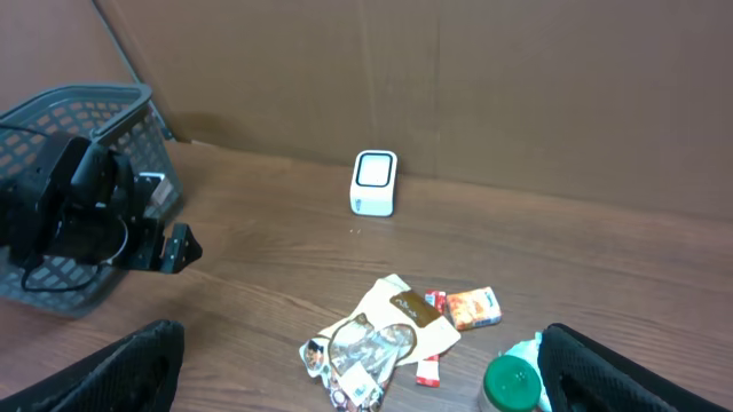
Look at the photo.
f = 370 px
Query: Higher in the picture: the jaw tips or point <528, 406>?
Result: The jaw tips.
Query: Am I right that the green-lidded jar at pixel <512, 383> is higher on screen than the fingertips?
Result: No.
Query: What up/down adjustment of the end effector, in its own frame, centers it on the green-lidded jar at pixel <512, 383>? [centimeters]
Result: Down: 31.4 centimeters.
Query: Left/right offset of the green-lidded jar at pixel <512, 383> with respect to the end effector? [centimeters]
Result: Right: 18.0 centimeters.
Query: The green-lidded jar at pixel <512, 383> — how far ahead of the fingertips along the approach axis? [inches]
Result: Approx. 9.7 inches.
